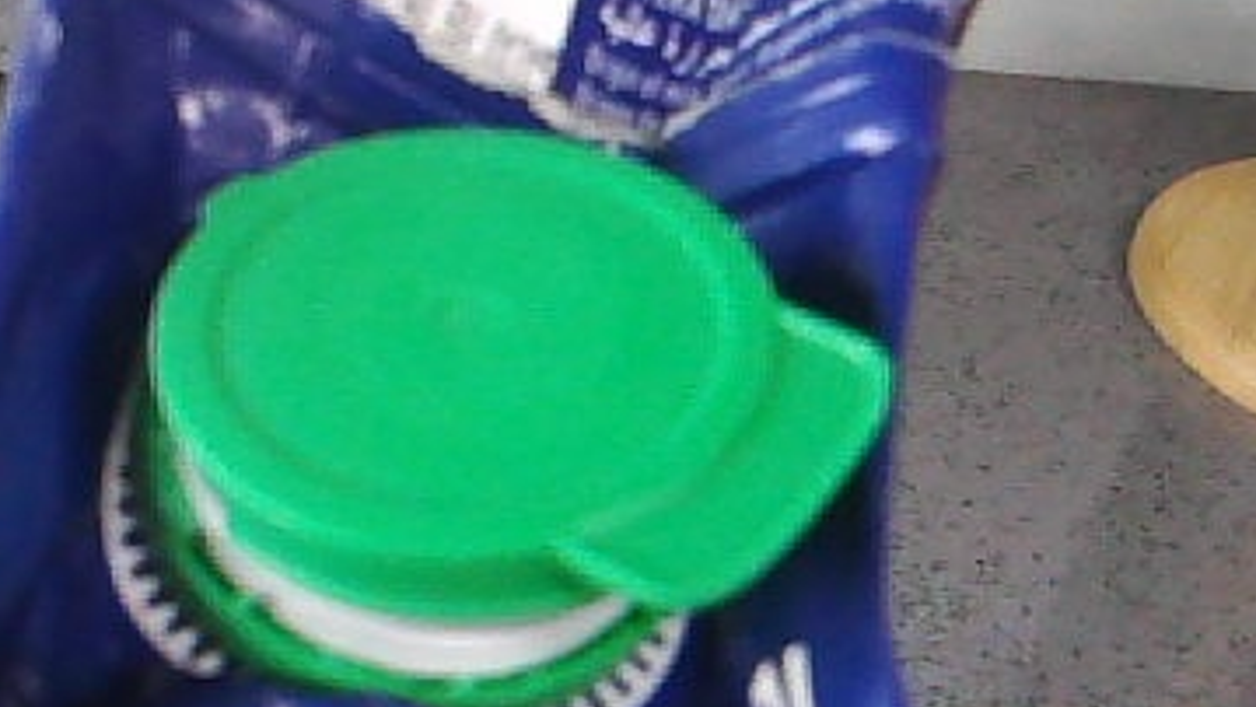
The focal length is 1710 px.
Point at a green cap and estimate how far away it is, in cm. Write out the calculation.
Pixel: (488, 376)
Endpoints: (155, 376), (886, 376)
Apparent size = 886 - 155 = 731 px
True size: about 3.2 cm
Depth = focal length * true size / apparent size = 1710 * 3.2 / 731 = 7.5 cm
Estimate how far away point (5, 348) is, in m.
0.07
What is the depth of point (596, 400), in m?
0.07
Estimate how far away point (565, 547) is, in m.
0.07
